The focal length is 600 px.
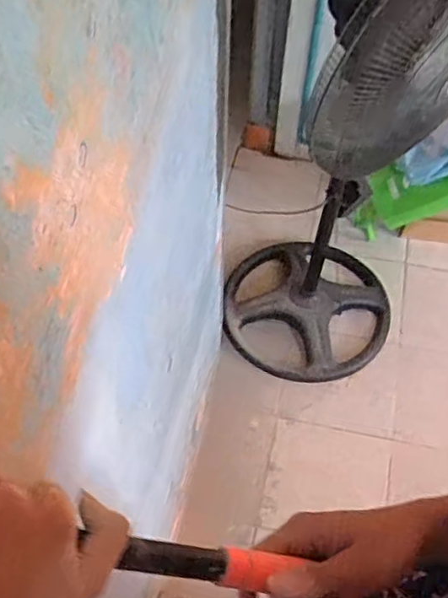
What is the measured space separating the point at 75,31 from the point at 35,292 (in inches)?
7.18

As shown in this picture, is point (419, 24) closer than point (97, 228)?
No

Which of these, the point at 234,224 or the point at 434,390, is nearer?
the point at 434,390

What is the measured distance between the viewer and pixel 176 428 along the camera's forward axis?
1.407m

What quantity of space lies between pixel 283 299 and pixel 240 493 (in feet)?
1.890

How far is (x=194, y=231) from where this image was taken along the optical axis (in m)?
1.126

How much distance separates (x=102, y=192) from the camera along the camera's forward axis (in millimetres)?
542

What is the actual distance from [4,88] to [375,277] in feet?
5.333

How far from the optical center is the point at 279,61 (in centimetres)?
205.9

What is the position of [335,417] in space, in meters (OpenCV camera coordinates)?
(0.296, 0.319, 1.571)

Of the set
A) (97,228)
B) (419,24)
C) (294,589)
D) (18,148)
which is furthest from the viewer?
(419,24)

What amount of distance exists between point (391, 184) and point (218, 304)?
0.663m

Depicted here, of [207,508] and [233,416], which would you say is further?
[233,416]

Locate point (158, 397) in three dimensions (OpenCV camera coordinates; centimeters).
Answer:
(-11.3, 17.0, 99.8)

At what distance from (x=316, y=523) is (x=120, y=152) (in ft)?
1.230

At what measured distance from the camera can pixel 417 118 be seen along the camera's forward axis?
117.0cm

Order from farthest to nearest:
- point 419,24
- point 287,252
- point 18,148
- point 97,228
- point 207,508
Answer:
point 287,252, point 207,508, point 419,24, point 97,228, point 18,148

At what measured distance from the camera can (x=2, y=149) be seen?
1.173 ft

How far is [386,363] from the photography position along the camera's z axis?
5.341ft

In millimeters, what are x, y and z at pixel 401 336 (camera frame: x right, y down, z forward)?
(488, 112, 1666)

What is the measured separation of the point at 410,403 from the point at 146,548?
1397 millimetres

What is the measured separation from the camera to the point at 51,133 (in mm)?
424

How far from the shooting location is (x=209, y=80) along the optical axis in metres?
0.917
